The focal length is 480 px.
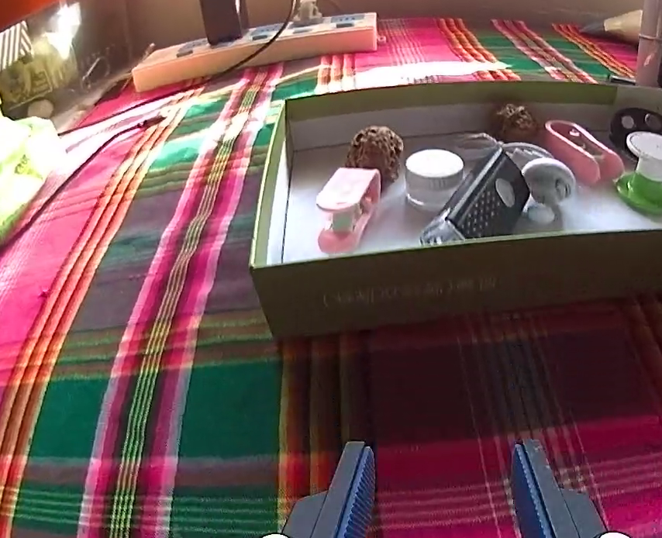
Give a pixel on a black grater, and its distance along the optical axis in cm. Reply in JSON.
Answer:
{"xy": [487, 193], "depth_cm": 18.0}

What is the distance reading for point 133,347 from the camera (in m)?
0.187

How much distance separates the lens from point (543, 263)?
14.8cm

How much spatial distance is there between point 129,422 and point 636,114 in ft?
1.001

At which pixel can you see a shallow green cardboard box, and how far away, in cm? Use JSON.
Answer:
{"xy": [518, 280], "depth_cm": 15.4}

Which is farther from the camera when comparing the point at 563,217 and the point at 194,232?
the point at 194,232

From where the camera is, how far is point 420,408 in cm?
14.6

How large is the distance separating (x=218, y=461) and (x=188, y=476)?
0.039 ft

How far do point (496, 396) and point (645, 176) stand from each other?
5.68 inches

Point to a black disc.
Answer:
[646,125]

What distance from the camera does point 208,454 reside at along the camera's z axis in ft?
0.480

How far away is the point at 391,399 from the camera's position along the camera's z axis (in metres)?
0.150

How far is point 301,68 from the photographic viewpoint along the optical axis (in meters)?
0.408

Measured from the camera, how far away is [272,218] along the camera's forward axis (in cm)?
19.4

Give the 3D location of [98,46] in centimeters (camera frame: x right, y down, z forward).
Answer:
(-31.8, -29.4, 52.9)

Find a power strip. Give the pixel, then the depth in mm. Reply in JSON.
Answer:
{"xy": [255, 51], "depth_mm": 430}

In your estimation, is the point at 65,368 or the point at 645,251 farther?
the point at 65,368

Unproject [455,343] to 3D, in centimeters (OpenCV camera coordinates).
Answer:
(4.3, 2.6, 16.2)

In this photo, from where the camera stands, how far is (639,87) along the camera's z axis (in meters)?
0.241

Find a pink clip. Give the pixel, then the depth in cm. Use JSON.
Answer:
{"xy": [346, 198], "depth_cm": 19.1}

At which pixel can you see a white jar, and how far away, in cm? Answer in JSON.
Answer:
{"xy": [433, 179], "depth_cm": 20.6}

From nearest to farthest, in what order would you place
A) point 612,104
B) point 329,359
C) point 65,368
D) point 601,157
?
1. point 329,359
2. point 65,368
3. point 601,157
4. point 612,104

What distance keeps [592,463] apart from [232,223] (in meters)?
0.191
